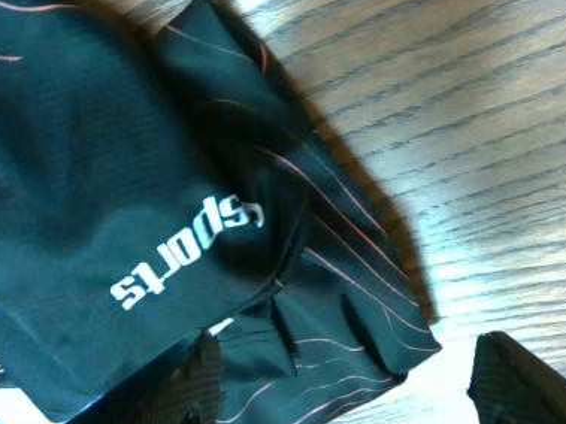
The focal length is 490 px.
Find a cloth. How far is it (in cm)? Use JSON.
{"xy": [118, 205], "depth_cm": 12.3}
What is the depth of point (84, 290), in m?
0.13
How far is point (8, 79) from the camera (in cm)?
12.5
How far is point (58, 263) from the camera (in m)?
0.13
